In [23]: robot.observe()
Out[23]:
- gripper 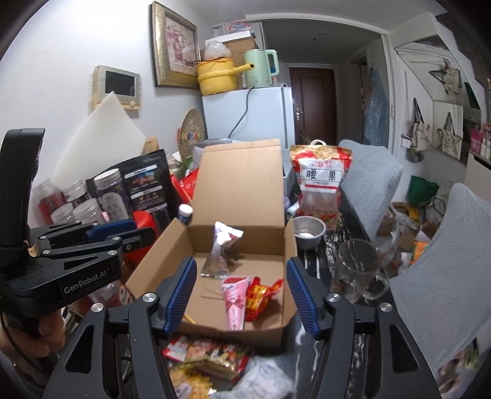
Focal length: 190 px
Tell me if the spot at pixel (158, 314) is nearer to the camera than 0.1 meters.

yes

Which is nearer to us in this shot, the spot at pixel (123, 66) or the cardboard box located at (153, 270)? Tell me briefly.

Closer: the cardboard box located at (153, 270)

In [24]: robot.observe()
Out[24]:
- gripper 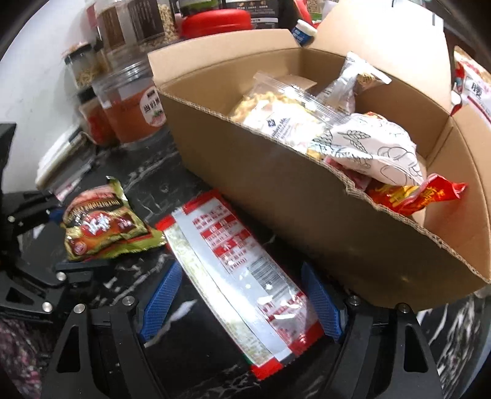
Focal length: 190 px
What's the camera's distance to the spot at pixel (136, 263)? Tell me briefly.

Somewhere near 0.131 meters.

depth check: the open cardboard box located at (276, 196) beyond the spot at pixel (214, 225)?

no

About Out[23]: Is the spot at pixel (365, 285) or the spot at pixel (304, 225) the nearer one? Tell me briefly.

The spot at pixel (365, 285) is the nearer one.

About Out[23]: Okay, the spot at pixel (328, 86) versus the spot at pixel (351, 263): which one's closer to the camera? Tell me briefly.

The spot at pixel (351, 263) is closer to the camera.

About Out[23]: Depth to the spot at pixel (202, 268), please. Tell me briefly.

I'd say 0.441 meters.

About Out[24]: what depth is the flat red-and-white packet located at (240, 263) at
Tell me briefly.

Around 0.117 meters.

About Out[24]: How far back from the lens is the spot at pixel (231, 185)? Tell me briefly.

Maybe 0.123 meters.

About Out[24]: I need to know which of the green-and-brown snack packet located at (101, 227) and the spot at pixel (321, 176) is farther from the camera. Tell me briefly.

The farther one is the green-and-brown snack packet located at (101, 227).

